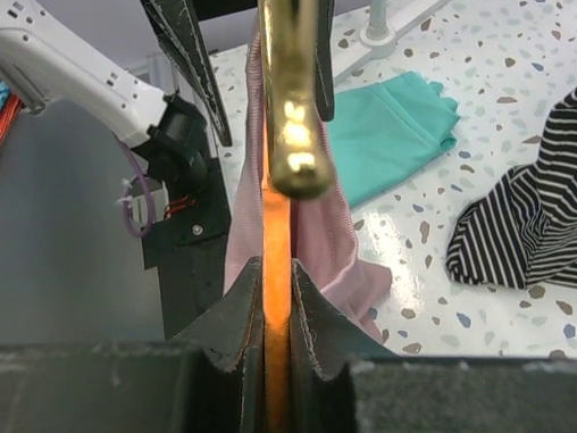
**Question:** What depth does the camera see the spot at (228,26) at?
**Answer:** 772 mm.

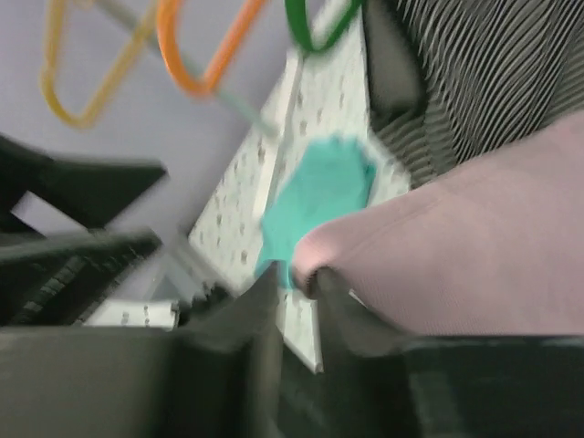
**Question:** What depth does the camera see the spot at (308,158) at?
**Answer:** 630 mm.

